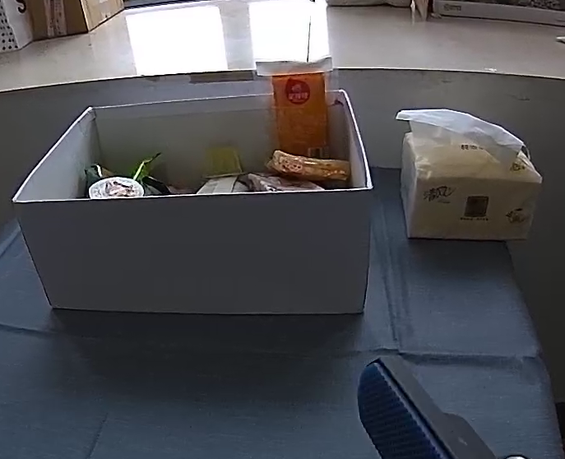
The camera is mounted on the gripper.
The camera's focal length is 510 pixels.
Along the viewing direction, how far away is the upright orange packet at column 300, row 115?
A) 111.9 centimeters
B) 163.1 centimeters
C) 76.7 centimeters
D) 52.6 centimeters
Answer: D) 52.6 centimeters
Compute the depth of the white box at column 202, row 248 in camera coordinates.
A) 18.5 centimeters
B) 39.2 centimeters
C) 83.4 centimeters
D) 177.2 centimeters
Answer: B) 39.2 centimeters
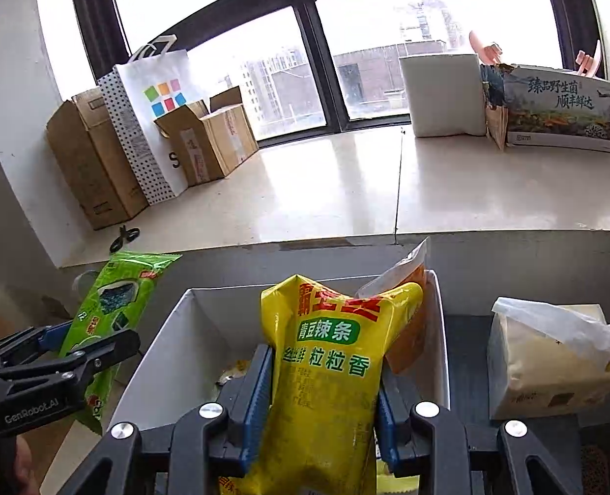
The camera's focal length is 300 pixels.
Along the viewing direction, how far away is the white box at column 164, row 358?
A) 30.0 centimeters
B) 96.5 centimeters
C) 53.8 centimeters
D) 173.0 centimeters
Answer: A) 30.0 centimeters
Compute the depth of the spot at column 232, row 155 in camera coordinates.
A) 76.0 centimeters
B) 240.0 centimeters
C) 135.1 centimeters
Answer: A) 76.0 centimeters
